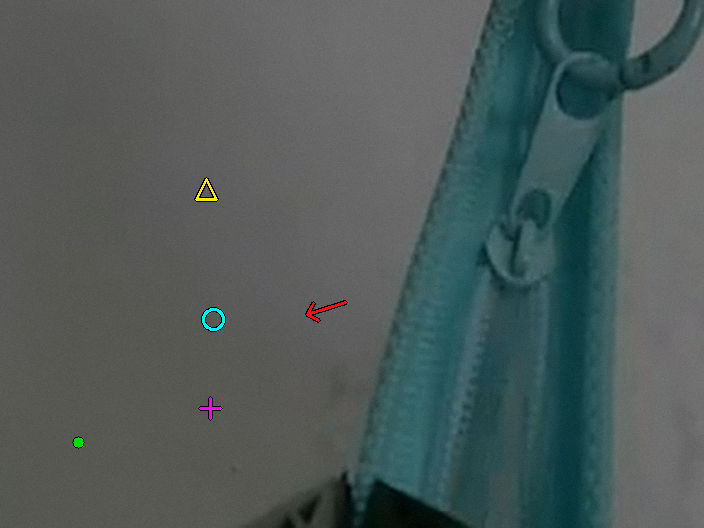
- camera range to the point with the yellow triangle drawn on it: 41.3 centimetres
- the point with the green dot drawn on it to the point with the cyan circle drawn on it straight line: 6.2 centimetres
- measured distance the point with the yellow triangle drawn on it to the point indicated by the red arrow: 6.6 centimetres
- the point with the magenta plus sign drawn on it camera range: 37.8 centimetres
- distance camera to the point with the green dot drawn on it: 38.1 centimetres
